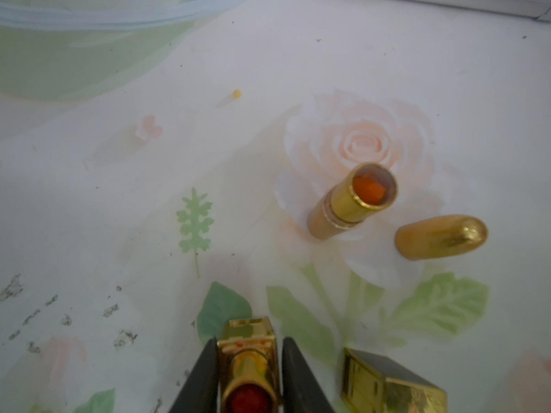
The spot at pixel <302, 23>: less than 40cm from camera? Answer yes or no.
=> Yes.
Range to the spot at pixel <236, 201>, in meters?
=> 0.137m.
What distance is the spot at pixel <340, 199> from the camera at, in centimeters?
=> 9.0cm.
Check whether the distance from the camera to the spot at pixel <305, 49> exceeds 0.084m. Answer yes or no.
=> Yes.
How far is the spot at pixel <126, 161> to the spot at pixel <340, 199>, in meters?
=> 0.129m.
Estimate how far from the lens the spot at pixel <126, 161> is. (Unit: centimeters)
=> 13.7cm.
